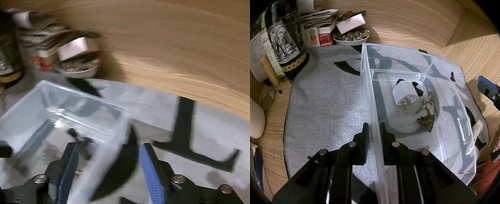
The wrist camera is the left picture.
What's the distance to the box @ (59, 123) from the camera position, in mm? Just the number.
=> 287
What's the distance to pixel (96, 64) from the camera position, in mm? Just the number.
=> 378
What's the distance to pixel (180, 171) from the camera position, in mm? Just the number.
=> 232
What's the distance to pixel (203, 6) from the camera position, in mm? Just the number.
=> 272
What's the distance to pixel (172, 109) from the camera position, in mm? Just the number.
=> 331
